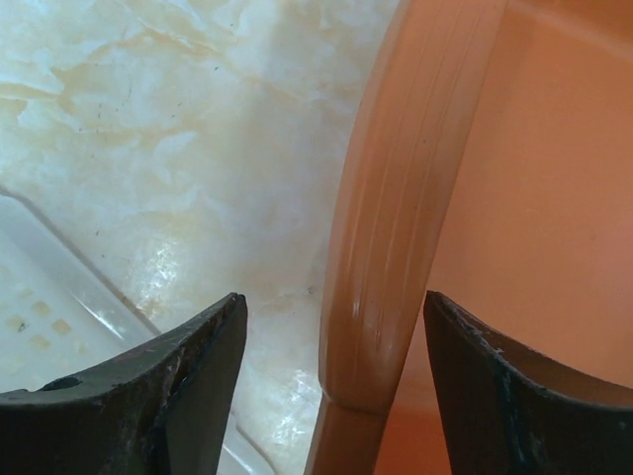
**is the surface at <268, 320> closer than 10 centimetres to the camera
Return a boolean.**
False

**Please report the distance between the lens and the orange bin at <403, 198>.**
About 10.0 centimetres from the camera.

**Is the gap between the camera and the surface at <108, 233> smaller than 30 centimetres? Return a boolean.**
True

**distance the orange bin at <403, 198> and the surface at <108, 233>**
They're about 14.8 centimetres apart.

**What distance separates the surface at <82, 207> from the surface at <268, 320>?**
About 9.6 centimetres apart.

